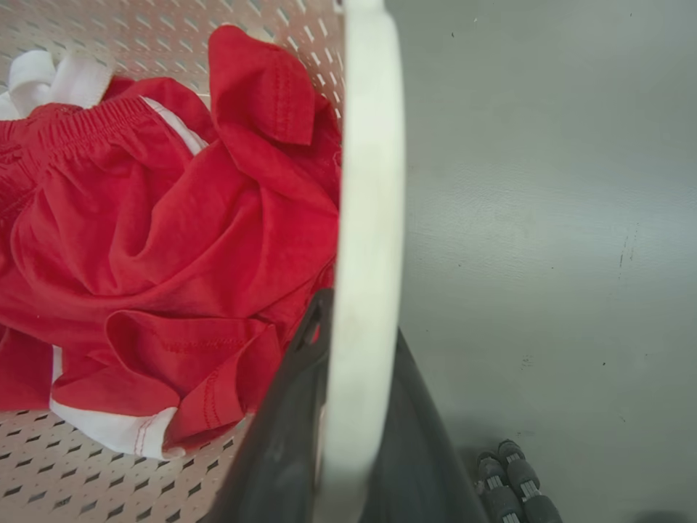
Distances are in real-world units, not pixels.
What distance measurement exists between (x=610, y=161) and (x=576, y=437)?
0.25 m

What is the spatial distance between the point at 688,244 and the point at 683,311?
59 millimetres

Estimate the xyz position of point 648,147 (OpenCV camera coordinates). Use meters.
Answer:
(0.265, -0.102, 0.304)

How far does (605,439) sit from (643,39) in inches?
14.19

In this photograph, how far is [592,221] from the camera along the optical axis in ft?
1.02

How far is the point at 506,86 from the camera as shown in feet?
1.08

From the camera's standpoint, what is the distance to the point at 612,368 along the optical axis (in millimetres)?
302

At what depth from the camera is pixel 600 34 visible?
1.025ft

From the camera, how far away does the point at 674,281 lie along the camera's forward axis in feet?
0.96

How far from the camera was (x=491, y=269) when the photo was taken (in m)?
0.34

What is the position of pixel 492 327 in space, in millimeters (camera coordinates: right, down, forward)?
(140, 64, 334)

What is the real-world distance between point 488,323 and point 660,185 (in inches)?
7.55

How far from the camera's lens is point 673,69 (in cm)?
29.9

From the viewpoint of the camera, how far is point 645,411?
11.60 inches

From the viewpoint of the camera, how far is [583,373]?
1.015 ft

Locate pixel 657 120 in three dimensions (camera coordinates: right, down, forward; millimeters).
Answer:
(272, -124, 303)

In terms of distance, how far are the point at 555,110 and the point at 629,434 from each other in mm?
304

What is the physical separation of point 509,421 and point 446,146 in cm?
27.1
